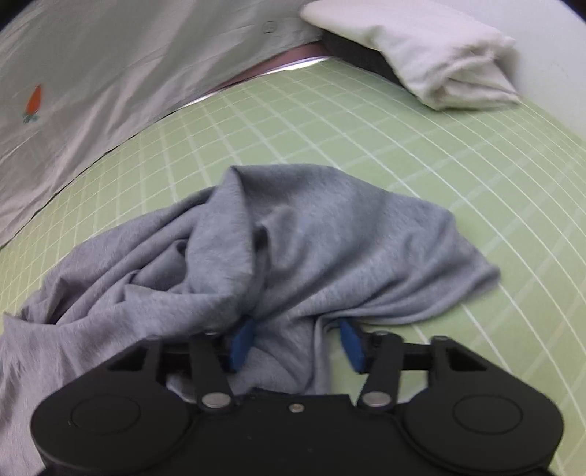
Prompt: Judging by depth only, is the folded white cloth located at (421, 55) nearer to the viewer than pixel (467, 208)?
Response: no

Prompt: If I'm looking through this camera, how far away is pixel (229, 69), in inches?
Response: 15.7

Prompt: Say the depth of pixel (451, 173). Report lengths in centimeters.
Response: 22.8

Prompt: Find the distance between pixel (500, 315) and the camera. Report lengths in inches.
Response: 5.9

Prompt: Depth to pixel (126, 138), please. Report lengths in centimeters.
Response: 38.1

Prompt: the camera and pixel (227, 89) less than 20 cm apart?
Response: no

